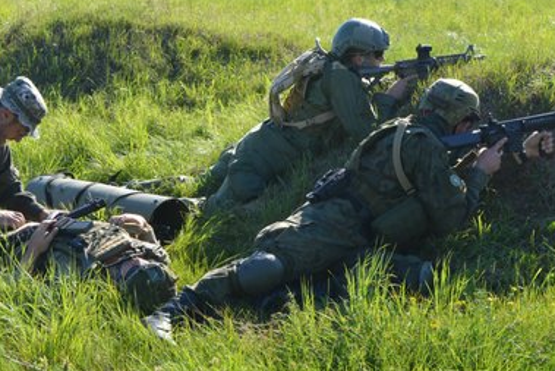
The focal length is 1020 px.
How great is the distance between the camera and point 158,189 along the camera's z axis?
8110mm

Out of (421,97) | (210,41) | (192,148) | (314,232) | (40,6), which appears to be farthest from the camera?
(40,6)

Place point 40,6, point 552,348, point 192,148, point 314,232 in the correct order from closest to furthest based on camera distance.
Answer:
1. point 552,348
2. point 314,232
3. point 192,148
4. point 40,6

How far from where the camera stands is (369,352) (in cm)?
469

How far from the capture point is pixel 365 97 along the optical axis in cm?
757

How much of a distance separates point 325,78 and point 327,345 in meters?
3.17

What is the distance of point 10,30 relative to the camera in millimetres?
12391

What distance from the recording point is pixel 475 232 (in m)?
6.51

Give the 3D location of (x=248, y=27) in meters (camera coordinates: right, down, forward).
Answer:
(-0.33, -1.77, 11.53)

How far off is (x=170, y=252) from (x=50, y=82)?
16.0ft

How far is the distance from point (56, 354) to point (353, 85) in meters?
3.45

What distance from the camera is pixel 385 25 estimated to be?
11.8 m

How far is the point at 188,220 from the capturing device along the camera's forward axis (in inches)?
285

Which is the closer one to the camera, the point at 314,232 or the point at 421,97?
the point at 314,232

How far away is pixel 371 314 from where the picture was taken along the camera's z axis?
484 centimetres

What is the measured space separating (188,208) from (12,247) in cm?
151

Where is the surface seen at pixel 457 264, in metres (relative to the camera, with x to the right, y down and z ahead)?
(1.09, 0.48, 6.27)

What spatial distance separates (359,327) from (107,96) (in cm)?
630

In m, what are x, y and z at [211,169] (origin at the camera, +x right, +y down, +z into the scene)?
(-0.53, -0.13, 8.19)

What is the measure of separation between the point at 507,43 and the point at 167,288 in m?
4.58

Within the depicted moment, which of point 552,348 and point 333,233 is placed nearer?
point 552,348

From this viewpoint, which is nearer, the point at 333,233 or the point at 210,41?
the point at 333,233

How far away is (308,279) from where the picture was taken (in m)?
6.02
